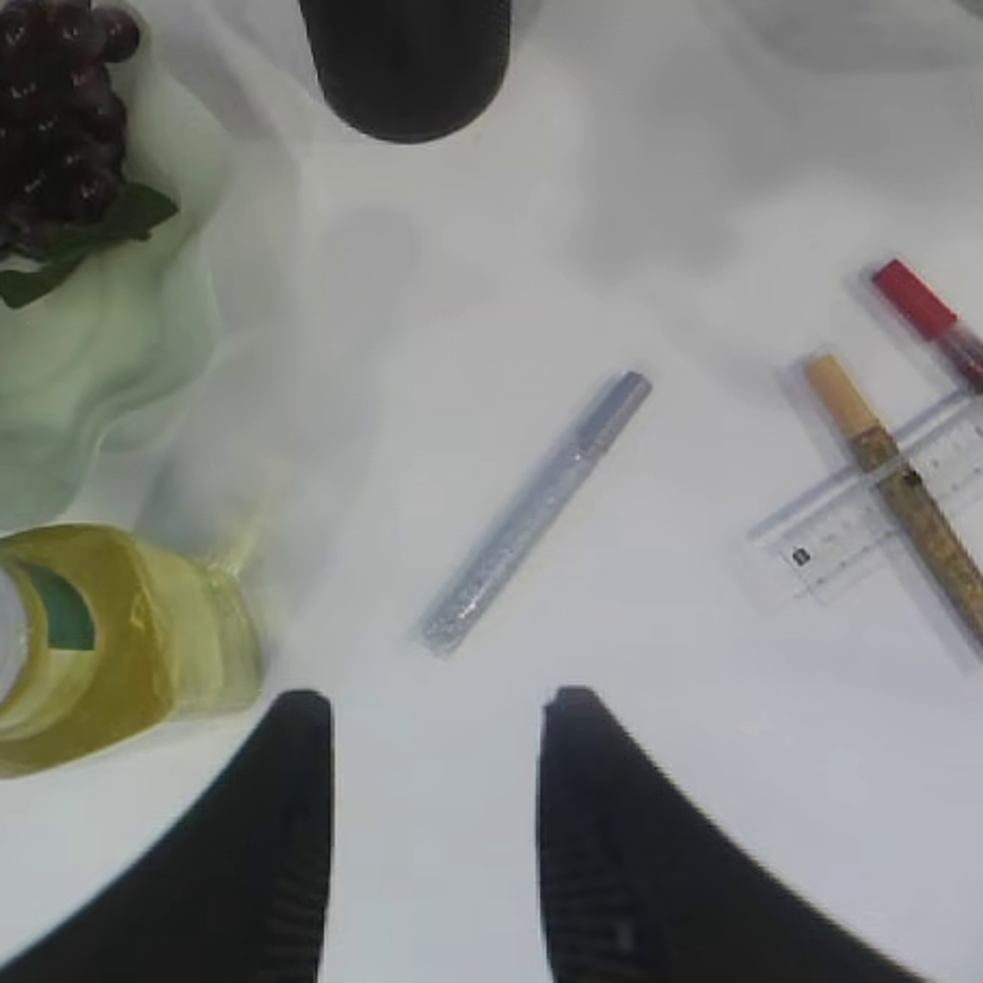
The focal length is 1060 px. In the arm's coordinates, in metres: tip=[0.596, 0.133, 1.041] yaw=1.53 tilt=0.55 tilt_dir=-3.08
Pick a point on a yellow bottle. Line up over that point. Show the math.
Yellow bottle: at (46, 638)
Where the gripper would land: (467, 700)
Gap right in the picture ≈ -0.086 m
Gap up in the picture ≈ 0.017 m
Picture right, in the arm's axes = (cos(yaw), sin(yaw)) = (cos(1.53), sin(1.53)) = (0.041, 0.999)
Picture up, in the arm's axes = (-sin(yaw), cos(yaw)) = (-0.999, 0.041)
Move = gap right · picture right + gap up · picture up = -0.086 · (0.041, 0.999) + 0.017 · (-0.999, 0.041) = (-0.021, -0.085) m
New position = tip + move = (0.596, 0.133) + (-0.021, -0.085) = (0.575, 0.048) m
Distance to move = √((-0.021)² + (-0.085)²) = 0.088 m
Lined up to begin with (within 0.02 m)? 0.088 ≥ 0.02, so no
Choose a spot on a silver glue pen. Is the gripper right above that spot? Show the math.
Silver glue pen: at (532, 513)
Where the gripper would land: (467, 700)
Gap right in the picture ≈ 0.024 m
Gap up in the picture ≈ 0.068 m
Picture right, in the arm's axes = (cos(yaw), sin(yaw)) = (cos(1.53), sin(1.53)) = (0.041, 0.999)
Picture up, in the arm's axes = (-sin(yaw), cos(yaw)) = (-0.999, 0.041)
Move = gap right · picture right + gap up · picture up = 0.024 · (0.041, 0.999) + 0.068 · (-0.999, 0.041) = (-0.067, 0.027) m
New position = tip + move = (0.596, 0.133) + (-0.067, 0.027) = (0.529, 0.160) m
Distance to move = √((-0.067)² + 0.027²) = 0.072 m
Lined up (within 0.02 m)? 0.072 ≥ 0.02, so no
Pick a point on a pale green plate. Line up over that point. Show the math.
Pale green plate: at (132, 325)
Where the gripper would land: (467, 700)
Gap right in the picture ≈ -0.131 m
Gap up in the picture ≈ 0.144 m
Picture right, in the arm's axes = (cos(yaw), sin(yaw)) = (cos(1.53), sin(1.53)) = (0.041, 0.999)
Picture up, in the arm's axes = (-sin(yaw), cos(yaw)) = (-0.999, 0.041)
Move = gap right · picture right + gap up · picture up = -0.131 · (0.041, 0.999) + 0.144 · (-0.999, 0.041) = (-0.149, -0.125) m
New position = tip + move = (0.596, 0.133) + (-0.149, -0.125) = (0.447, 0.008) m
Distance to move = √((-0.149)² + (-0.125)²) = 0.194 m
Lined up to begin with (within 0.02 m)? 0.194 ≥ 0.02, so no
